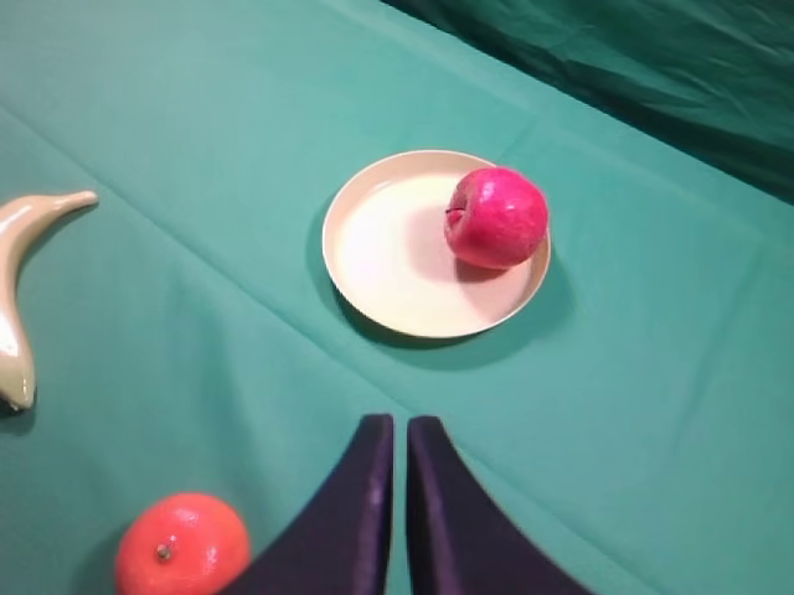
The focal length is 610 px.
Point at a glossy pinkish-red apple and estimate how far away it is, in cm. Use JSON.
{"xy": [498, 211], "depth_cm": 44.5}
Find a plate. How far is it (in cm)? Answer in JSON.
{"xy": [392, 265], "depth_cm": 50.5}
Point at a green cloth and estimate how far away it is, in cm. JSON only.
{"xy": [622, 415], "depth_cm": 44.4}
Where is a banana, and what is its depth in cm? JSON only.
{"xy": [26, 216], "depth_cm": 50.6}
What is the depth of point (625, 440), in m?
0.434
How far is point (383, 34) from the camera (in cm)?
66.0
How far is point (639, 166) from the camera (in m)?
0.564
